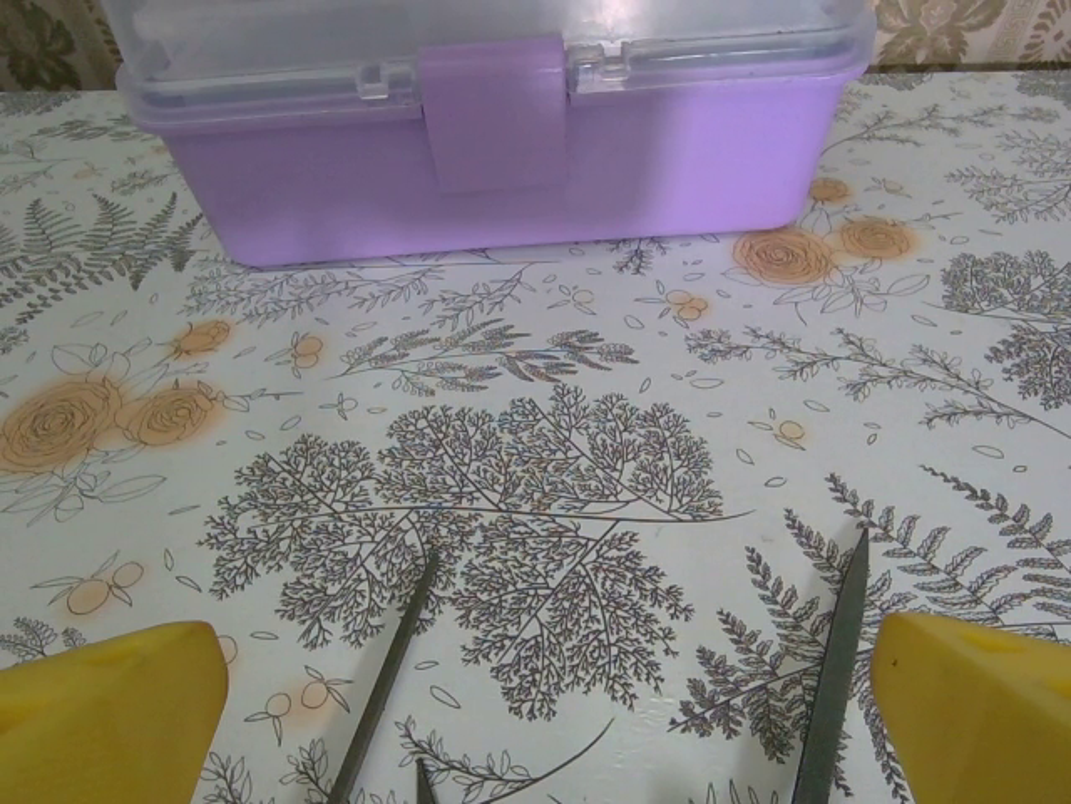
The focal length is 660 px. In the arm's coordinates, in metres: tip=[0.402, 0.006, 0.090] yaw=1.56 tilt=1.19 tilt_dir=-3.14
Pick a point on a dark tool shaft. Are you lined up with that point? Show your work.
Dark tool shaft: pixel (395, 654)
Going straight down, the gripper lands at: (565, 781)
Gap right in the picture ≈ -0.042 m
Gap up in the picture ≈ 0.031 m
Picture right, in the arm's axes = (cos(yaw), sin(yaw)) = (cos(1.56), sin(1.56)) = (0.011, 1.000)
Picture up, in the arm's axes = (-sin(yaw), cos(yaw)) = (-1.000, 0.011)
Move = gap right × picture right + gap up × picture up = -0.042 × (0.011, 1.000) + 0.031 × (-1.000, 0.011) = (-0.031, -0.042) m
New position = tip + move = (0.402, 0.006) + (-0.031, -0.042) = (0.371, -0.036) m
Length of the move = √((-0.031)² + (-0.042)²) = 0.052 m
Lined up (within 0.02 m)? 0.052 ≥ 0.02, so no
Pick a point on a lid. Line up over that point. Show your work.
Lid: pixel (191, 51)
Going straight down, the gripper lands at: (565, 781)
Gap right in the picture ≈ -0.121 m
Gap up in the picture ≈ 0.214 m
Picture right, in the arm's axes = (cos(yaw), sin(yaw)) = (cos(1.56), sin(1.56)) = (0.011, 1.000)
Picture up, in the arm's axes = (-sin(yaw), cos(yaw)) = (-1.000, 0.011)
Move = gap right × picture right + gap up × picture up = -0.121 × (0.011, 1.000) + 0.214 × (-1.000, 0.011) = (-0.215, -0.119) m
New position = tip + move = (0.402, 0.006) + (-0.215, -0.119) = (0.187, -0.113) m
Length of the move = √((-0.215)² + (-0.119)²) = 0.246 m
Lined up to begin with (within 0.02 m)? 0.246 ≥ 0.02, so no
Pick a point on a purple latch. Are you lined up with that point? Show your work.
Purple latch: pixel (492, 96)
Going straight down, the gripper lands at: (565, 781)
Gap right in the picture ≈ -0.014 m
Gap up in the picture ≈ 0.183 m
Picture right, in the arm's axes = (cos(yaw), sin(yaw)) = (cos(1.56), sin(1.56)) = (0.011, 1.000)
Picture up, in the arm's axes = (-sin(yaw), cos(yaw)) = (-1.000, 0.011)
Move = gap right × picture right + gap up × picture up = -0.014 × (0.011, 1.000) + 0.183 × (-1.000, 0.011) = (-0.183, -0.012) m
New position = tip + move = (0.402, 0.006) + (-0.183, -0.012) = (0.219, -0.006) m
Length of the move = √((-0.183)² + (-0.012)²) = 0.183 m
Lined up (within 0.02 m)? 0.183 ≥ 0.02, so no
